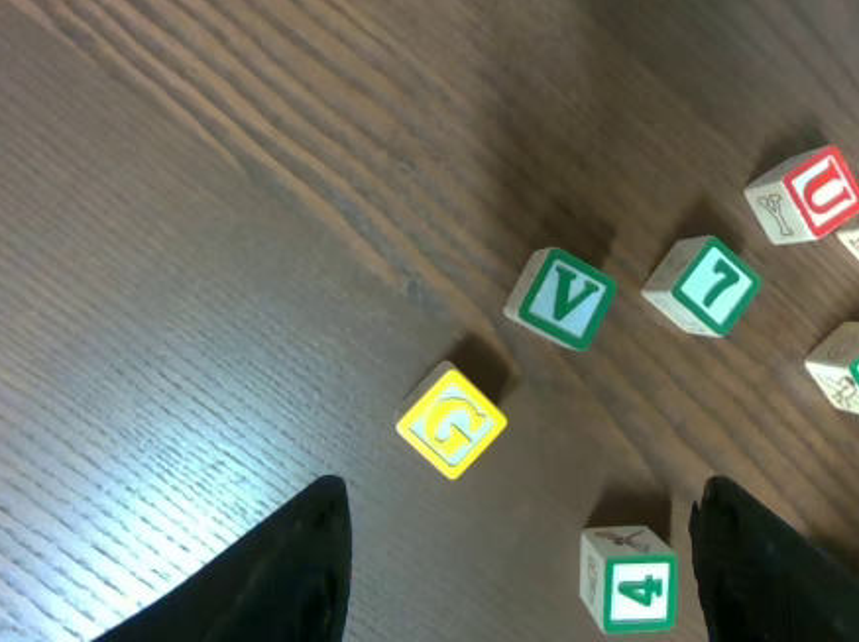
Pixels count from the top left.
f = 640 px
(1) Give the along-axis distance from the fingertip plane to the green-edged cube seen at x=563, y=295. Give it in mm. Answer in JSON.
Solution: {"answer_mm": 143}
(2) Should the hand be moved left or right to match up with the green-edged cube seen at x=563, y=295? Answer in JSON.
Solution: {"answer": "right"}
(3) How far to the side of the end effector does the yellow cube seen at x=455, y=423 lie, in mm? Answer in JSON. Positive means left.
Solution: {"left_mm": 22}
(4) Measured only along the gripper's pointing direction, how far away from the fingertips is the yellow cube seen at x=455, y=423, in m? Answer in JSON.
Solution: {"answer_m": 0.115}
